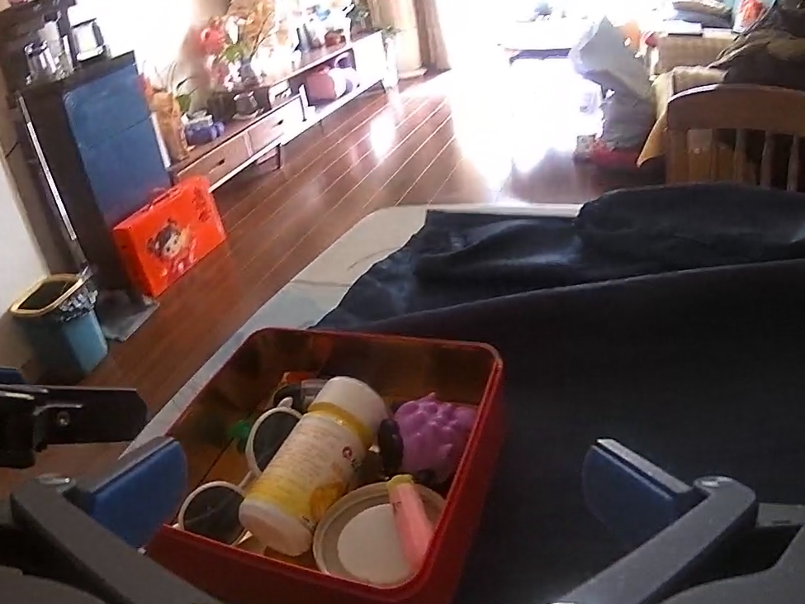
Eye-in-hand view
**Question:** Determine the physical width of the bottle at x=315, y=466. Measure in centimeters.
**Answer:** 4 cm.

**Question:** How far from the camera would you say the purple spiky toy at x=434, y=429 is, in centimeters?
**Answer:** 34 cm.

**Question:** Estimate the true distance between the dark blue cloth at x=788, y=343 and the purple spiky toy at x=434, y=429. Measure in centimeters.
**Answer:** 28 cm.

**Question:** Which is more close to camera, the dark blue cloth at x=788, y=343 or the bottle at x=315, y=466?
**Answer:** The bottle.

